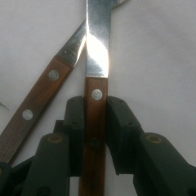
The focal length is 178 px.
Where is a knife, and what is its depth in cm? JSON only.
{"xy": [94, 101], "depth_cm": 8.7}
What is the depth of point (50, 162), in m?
0.05
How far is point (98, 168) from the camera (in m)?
0.09
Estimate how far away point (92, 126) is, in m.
0.09
